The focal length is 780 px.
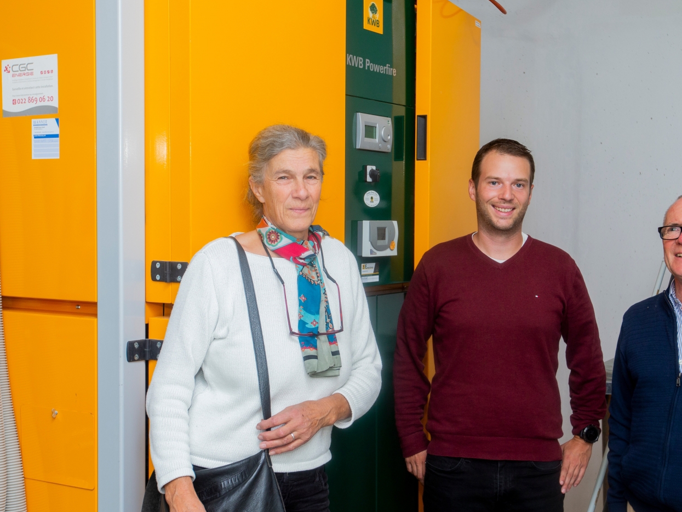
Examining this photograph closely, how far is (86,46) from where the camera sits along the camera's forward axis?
2.01 m

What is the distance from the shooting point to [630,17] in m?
3.89

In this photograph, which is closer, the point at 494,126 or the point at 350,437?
the point at 350,437

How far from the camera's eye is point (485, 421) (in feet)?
7.38

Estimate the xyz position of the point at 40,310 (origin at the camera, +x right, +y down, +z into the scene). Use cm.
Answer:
(-80, 15, 217)

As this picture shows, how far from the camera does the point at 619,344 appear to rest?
6.99ft

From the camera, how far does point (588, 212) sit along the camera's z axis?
13.3 ft

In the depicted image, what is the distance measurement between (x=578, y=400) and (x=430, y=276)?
2.00 ft

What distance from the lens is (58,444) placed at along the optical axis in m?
2.11

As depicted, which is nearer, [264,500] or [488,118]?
[264,500]

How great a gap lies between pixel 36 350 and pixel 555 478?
1512mm

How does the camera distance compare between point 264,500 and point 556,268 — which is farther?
point 556,268

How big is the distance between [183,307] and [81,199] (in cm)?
50

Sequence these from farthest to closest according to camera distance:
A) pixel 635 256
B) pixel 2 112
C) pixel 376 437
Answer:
pixel 635 256
pixel 376 437
pixel 2 112

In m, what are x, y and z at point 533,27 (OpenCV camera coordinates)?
(1.04, -1.23, 4.15)

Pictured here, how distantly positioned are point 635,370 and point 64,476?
1.51m

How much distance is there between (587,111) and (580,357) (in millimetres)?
2031

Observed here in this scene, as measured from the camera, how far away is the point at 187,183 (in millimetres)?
1959

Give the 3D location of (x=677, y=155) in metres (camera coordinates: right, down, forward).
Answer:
(1.69, -0.50, 3.80)

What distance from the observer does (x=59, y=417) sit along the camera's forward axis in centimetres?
210

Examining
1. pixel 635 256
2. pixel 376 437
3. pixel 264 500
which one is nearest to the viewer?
pixel 264 500

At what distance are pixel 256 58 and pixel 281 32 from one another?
0.14 meters

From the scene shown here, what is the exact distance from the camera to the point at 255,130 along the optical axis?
2.11 metres
